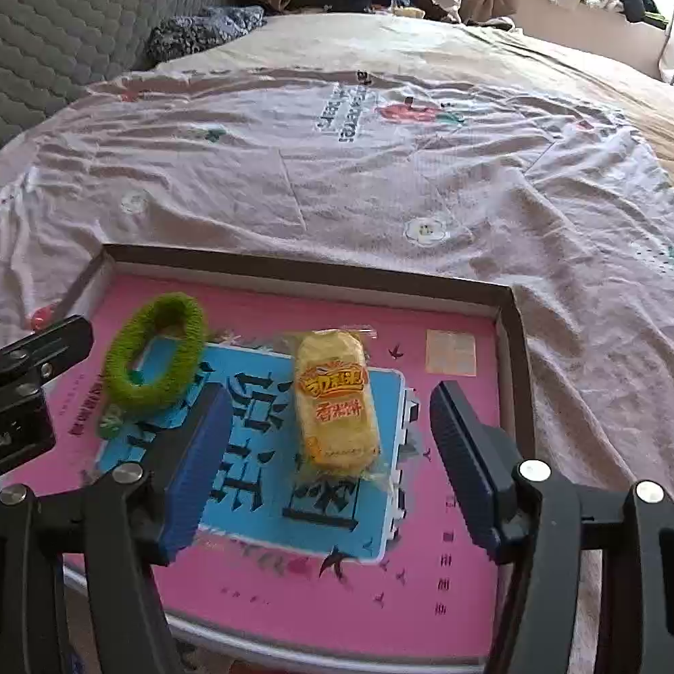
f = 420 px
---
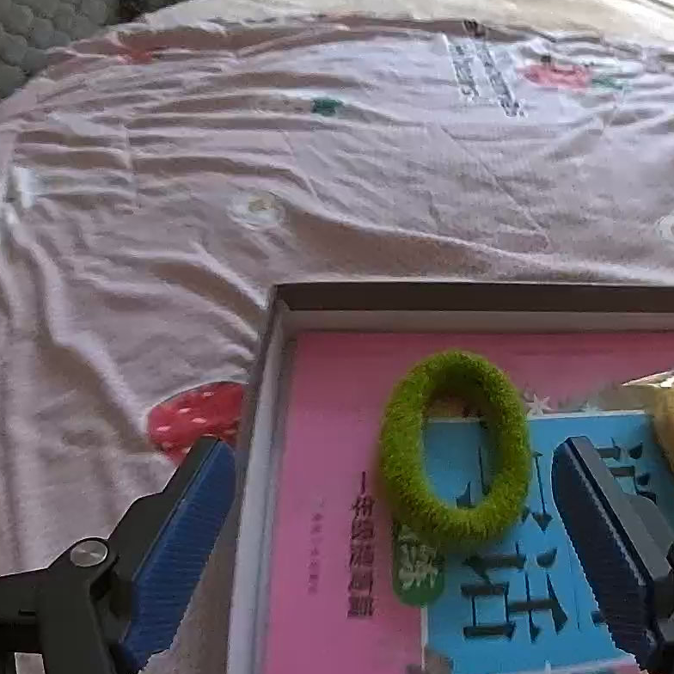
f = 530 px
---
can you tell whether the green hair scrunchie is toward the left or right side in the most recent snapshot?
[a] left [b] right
b
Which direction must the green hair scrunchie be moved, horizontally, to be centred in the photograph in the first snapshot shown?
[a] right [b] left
a
